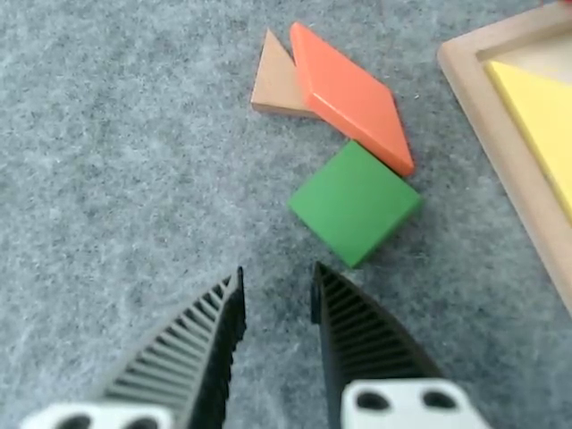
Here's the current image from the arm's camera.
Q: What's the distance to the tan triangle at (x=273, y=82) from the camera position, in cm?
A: Approximately 15.9cm.
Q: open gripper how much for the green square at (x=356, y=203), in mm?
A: Approximately 34mm.
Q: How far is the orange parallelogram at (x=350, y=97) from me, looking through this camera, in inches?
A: Approximately 5.9in.
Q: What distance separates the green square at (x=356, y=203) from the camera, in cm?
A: Approximately 13.8cm.
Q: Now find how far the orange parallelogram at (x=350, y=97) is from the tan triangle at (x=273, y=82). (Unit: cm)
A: Approximately 3.2cm.
